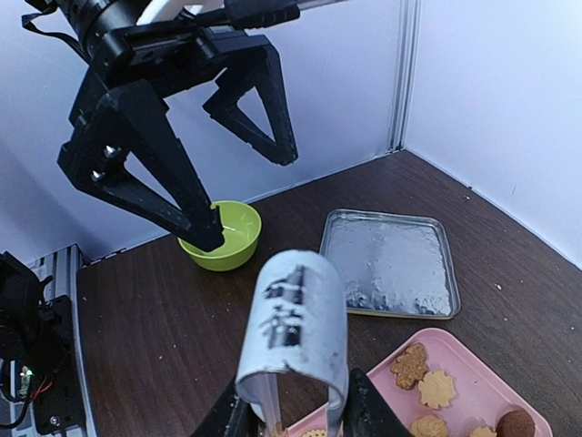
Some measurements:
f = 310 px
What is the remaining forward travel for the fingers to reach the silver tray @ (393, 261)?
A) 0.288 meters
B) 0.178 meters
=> A)
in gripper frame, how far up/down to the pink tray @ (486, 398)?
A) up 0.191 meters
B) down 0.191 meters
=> B)
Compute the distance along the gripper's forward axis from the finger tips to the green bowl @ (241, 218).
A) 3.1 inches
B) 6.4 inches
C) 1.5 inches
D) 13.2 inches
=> D)
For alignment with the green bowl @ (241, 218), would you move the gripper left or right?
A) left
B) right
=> A)
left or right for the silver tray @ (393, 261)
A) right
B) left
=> A)
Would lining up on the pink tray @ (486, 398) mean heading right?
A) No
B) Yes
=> B)
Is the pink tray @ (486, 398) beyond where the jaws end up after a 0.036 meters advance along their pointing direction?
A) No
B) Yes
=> B)
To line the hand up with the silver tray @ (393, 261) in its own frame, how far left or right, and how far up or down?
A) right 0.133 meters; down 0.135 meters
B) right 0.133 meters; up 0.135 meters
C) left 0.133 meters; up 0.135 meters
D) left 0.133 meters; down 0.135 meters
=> A)
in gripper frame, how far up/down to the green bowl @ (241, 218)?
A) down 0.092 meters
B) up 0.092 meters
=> A)
